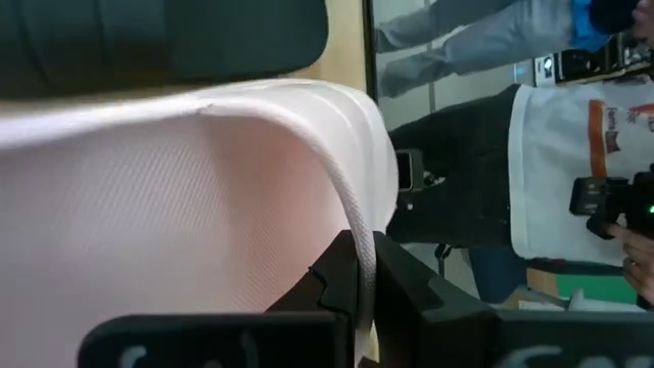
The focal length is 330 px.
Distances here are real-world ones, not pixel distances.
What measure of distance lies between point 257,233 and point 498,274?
1.28 meters

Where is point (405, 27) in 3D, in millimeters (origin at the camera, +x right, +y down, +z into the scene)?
(278, -593, 1217)

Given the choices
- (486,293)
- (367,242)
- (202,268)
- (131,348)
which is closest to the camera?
(131,348)

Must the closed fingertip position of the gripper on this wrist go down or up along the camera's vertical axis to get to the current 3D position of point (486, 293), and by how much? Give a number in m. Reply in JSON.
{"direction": "down", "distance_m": 0.376}

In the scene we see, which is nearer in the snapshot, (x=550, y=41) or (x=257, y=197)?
(x=257, y=197)

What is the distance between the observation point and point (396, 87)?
1.29 m

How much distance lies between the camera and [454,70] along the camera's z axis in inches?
43.33

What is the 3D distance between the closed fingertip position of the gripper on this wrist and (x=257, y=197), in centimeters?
5.3

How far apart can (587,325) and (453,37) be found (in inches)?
47.91

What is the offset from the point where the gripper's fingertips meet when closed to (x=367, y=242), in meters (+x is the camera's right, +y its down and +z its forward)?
(-0.001, -0.005, -0.025)

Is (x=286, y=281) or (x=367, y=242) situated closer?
(x=367, y=242)

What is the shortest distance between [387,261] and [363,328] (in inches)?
0.78

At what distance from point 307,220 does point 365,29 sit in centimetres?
31.9

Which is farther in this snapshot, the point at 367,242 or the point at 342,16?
the point at 342,16

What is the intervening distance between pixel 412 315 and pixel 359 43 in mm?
371

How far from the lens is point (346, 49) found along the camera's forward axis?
364 mm

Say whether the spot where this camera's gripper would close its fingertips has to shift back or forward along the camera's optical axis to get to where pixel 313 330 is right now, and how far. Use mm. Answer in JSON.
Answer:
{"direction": "back", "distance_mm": 75}

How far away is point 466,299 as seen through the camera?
6.3 cm

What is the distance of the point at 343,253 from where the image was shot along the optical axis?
86 millimetres

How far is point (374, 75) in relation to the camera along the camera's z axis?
15.38 inches

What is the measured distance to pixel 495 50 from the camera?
97.4cm

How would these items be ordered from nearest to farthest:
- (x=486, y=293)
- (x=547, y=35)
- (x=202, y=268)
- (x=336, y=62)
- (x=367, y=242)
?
(x=367, y=242)
(x=202, y=268)
(x=336, y=62)
(x=547, y=35)
(x=486, y=293)

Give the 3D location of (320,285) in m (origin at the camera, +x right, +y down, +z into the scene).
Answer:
(-0.002, 0.020, 0.068)

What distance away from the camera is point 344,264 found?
7.9 cm

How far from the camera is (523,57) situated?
95.8cm

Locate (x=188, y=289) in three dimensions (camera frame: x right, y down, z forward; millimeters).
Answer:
(-58, 42, 136)
